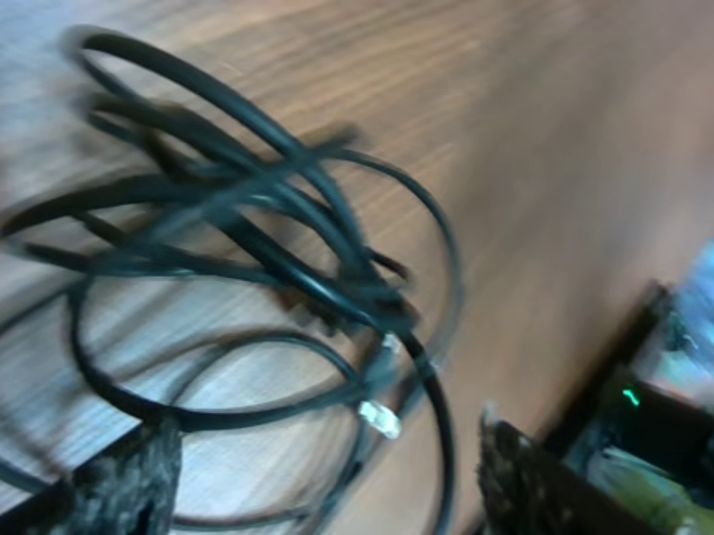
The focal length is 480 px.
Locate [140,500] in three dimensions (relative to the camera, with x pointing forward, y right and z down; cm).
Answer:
(7.6, -3.5, 3.8)

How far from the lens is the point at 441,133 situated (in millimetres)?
231

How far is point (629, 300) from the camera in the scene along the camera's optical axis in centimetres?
46.8

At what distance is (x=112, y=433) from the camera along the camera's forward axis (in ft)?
0.518

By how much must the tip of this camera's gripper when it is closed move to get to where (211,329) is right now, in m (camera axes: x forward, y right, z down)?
(0.079, -0.048, -0.011)

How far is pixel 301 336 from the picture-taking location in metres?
0.204

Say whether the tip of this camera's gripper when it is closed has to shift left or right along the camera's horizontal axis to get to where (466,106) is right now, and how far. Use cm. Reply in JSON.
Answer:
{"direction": "right", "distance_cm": 5.8}

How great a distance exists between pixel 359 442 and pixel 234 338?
0.103m

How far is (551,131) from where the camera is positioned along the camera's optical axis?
0.297m

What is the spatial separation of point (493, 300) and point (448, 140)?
0.112 m

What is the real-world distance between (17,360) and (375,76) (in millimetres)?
160

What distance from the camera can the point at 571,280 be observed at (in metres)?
0.370

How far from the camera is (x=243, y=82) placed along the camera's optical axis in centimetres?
15.9

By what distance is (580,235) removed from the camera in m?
0.361

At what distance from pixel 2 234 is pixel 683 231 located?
0.600 m

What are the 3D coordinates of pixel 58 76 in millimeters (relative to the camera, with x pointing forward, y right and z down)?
(124, -79, -51)

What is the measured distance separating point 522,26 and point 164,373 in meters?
0.239

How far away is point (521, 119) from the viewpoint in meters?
0.273

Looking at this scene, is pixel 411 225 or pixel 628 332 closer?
pixel 411 225

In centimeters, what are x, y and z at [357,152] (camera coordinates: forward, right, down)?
(19.9, 0.0, -4.7)

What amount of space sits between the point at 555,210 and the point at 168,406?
0.267m

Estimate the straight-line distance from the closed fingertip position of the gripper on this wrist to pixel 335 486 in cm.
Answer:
16.7

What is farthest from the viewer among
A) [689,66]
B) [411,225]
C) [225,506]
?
[689,66]

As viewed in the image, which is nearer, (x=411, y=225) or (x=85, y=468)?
(x=85, y=468)

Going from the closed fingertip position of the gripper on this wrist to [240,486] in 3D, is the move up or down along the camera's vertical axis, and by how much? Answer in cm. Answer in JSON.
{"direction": "down", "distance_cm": 5.9}

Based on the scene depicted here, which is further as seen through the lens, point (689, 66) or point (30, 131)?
point (689, 66)

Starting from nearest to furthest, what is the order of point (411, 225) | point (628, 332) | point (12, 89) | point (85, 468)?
point (85, 468)
point (12, 89)
point (411, 225)
point (628, 332)
